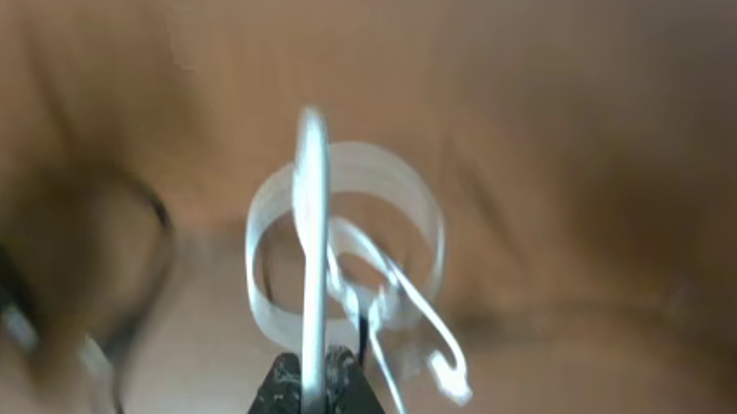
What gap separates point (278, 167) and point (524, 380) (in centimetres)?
18.7

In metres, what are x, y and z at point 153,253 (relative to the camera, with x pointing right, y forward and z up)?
(-0.136, 0.343, -0.029)

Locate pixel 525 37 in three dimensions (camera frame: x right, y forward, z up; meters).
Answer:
(0.098, 0.369, 0.107)

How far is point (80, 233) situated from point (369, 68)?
218 millimetres

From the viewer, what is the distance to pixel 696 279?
322 mm

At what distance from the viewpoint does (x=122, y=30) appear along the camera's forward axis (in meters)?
0.393

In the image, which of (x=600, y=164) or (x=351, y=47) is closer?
(x=600, y=164)

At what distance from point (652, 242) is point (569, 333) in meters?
0.069

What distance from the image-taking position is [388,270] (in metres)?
0.332

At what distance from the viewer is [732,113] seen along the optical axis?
0.347 m

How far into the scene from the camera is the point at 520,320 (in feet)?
1.051

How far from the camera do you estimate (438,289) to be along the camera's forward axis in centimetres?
32.8

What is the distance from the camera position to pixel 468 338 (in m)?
0.319

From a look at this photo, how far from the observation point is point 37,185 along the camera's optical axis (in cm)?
36.2

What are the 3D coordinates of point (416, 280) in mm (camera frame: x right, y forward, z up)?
(26, 330, -42)

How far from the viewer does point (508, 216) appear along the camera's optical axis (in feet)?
1.106

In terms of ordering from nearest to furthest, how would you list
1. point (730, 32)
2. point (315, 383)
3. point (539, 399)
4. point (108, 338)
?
point (315, 383)
point (539, 399)
point (108, 338)
point (730, 32)

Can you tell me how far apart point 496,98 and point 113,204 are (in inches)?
9.99

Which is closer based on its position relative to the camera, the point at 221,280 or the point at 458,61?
the point at 221,280

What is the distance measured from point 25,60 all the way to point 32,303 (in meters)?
0.184

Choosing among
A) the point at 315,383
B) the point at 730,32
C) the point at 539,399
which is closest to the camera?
the point at 315,383

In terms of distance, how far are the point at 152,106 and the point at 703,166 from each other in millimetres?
340

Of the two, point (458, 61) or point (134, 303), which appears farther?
point (458, 61)
